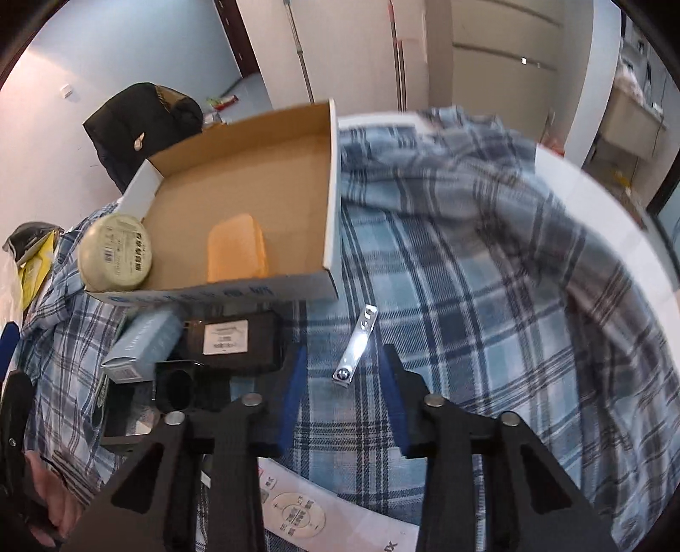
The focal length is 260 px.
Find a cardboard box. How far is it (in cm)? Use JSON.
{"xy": [272, 165], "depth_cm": 23.1}
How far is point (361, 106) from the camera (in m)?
1.307
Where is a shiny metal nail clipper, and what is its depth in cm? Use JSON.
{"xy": [343, 374], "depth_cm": 13.9}
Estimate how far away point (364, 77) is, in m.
1.129
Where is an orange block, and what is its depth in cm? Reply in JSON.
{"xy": [237, 254], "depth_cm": 16.7}
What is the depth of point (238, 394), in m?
0.142
